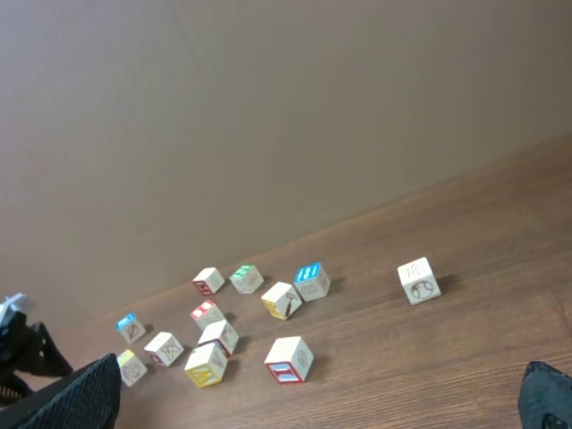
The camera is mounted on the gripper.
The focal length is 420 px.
After mirroring the image top-to-bottom, on which side of the gripper, right or left, would the shell-and-W cube at (282, 301) sit?
Answer:
Left.
Measuring the gap starting at the gripper and ending at the shell-and-W cube at (282, 301), which direction would the ruler point, from the camera's view, left or right?
Answer:
Left.
